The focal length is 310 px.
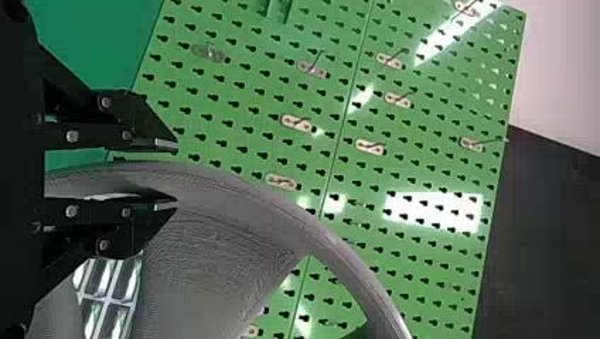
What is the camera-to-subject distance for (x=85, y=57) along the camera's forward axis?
480 mm

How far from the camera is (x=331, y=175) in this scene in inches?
29.65

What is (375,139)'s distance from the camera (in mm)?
787

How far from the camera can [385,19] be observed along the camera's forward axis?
826 mm

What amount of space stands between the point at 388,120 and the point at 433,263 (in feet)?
1.285

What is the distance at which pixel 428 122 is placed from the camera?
0.825m

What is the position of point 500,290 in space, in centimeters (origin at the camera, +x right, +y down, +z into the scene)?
(60.1, 35.6, 90.4)

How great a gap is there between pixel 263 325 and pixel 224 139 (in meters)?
0.435

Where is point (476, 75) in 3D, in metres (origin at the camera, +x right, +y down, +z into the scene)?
(0.508, -0.276, 0.871)

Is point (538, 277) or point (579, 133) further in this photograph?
point (579, 133)

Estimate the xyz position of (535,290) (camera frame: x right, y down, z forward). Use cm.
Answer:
(72.9, 36.7, 93.3)

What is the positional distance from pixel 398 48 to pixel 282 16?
323 millimetres

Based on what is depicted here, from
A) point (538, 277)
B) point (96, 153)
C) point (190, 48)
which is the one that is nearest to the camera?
point (96, 153)

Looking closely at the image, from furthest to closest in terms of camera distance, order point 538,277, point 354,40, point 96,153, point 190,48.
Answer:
point 538,277 → point 354,40 → point 190,48 → point 96,153

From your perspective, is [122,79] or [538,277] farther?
[538,277]

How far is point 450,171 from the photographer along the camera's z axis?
2.716 ft

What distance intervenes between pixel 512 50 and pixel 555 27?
27.8 centimetres

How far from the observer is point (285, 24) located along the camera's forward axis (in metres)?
0.759

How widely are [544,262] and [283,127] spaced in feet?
3.006

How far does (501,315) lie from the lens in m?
0.901

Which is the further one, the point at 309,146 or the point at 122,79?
the point at 309,146

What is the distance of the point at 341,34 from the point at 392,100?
0.218 m

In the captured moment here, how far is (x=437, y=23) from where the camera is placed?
863 millimetres
